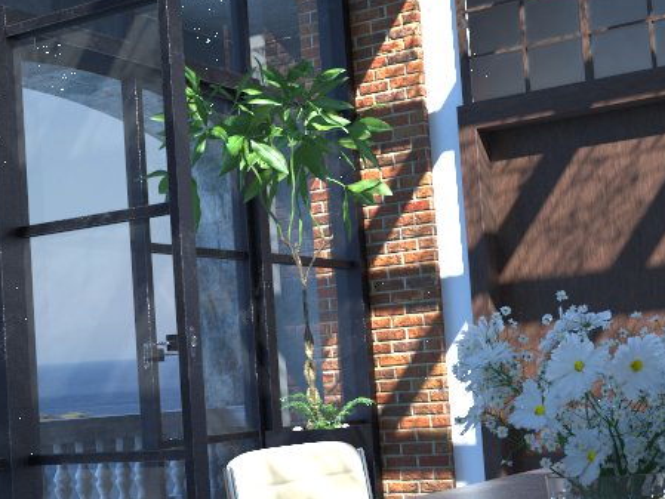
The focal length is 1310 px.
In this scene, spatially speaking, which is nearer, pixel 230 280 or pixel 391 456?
pixel 230 280

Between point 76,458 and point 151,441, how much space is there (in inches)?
13.0

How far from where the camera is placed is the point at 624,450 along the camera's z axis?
1193 mm

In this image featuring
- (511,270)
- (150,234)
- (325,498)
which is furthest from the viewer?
(511,270)

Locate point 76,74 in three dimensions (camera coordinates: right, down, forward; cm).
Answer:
(-92, -63, 471)

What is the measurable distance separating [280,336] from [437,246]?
103cm

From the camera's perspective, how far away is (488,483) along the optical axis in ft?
9.64

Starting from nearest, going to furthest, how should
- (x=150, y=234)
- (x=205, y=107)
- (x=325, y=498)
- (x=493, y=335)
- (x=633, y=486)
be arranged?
(x=633, y=486)
(x=493, y=335)
(x=325, y=498)
(x=150, y=234)
(x=205, y=107)

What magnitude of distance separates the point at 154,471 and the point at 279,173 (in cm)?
213

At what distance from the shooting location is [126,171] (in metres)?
4.56

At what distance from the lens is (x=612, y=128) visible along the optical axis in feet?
21.2

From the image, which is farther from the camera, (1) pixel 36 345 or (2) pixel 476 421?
(1) pixel 36 345

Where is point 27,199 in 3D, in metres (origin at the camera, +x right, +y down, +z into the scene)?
(-1.12, -0.18, 4.80)

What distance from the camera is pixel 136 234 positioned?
452 centimetres

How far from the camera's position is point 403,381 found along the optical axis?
6.84 metres

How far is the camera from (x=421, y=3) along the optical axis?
697 cm

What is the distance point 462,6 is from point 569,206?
1175 millimetres

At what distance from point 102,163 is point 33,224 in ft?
1.27

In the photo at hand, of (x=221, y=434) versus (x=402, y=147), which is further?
(x=402, y=147)

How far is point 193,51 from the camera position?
19.7 ft

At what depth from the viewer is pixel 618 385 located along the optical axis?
1111 millimetres

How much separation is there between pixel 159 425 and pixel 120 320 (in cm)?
40

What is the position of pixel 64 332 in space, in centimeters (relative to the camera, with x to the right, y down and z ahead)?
(-96, 30, 467)
